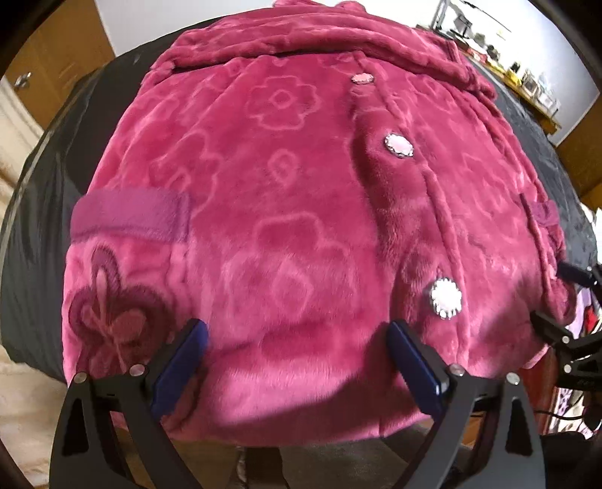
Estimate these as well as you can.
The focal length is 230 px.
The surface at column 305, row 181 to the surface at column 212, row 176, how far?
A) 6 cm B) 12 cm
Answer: A
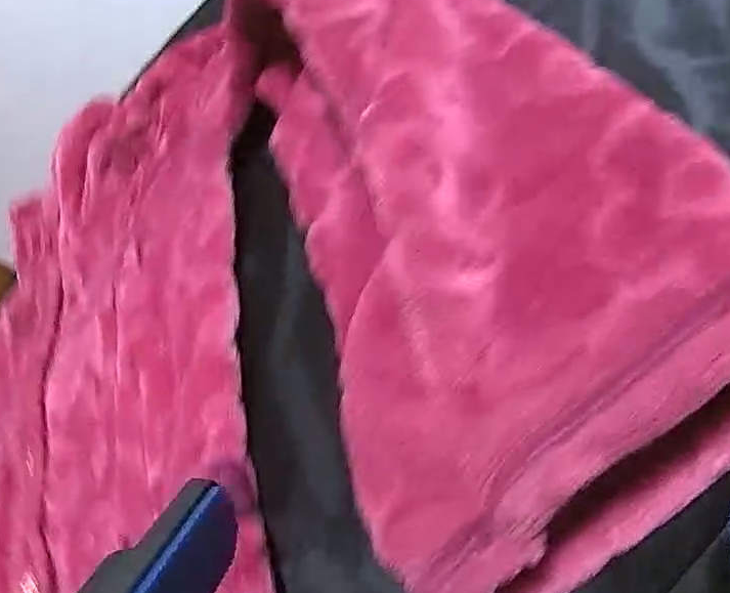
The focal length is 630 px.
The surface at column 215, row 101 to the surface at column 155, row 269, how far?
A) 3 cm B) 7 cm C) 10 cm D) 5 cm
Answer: C
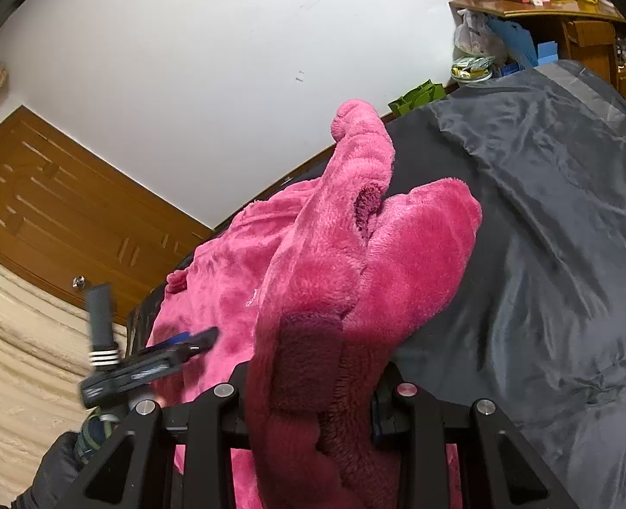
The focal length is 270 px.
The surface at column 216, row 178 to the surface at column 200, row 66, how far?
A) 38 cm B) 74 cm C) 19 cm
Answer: B
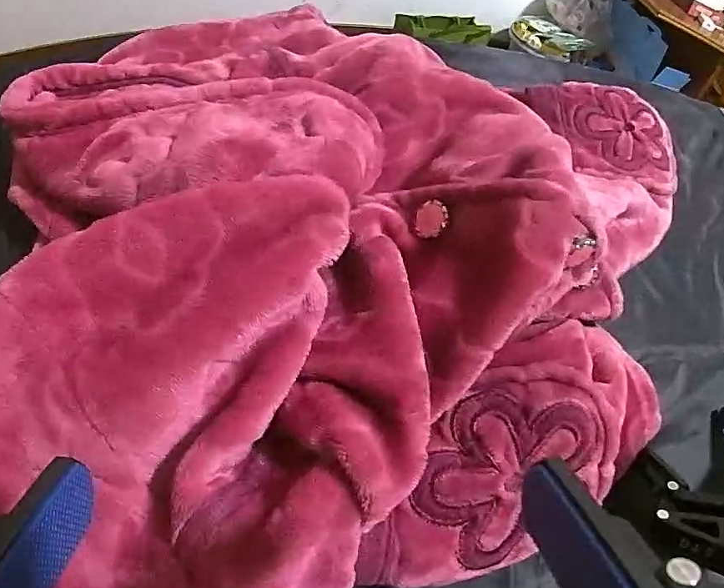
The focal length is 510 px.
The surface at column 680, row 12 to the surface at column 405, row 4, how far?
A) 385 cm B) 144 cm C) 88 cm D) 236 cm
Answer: C
